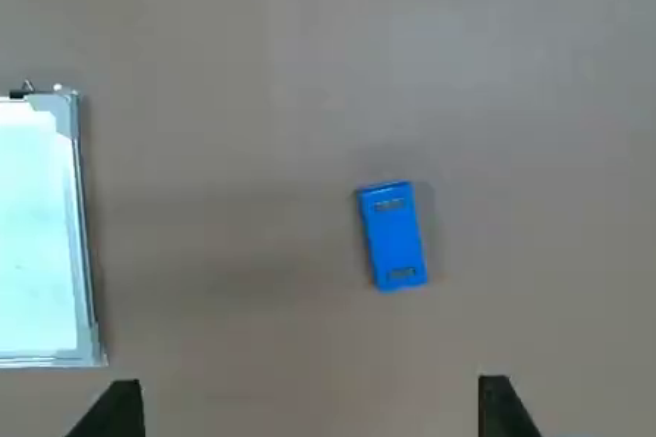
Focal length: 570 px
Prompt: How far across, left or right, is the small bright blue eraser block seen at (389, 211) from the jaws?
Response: 5.0 cm to the right

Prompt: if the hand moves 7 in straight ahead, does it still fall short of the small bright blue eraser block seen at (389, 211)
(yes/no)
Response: Yes

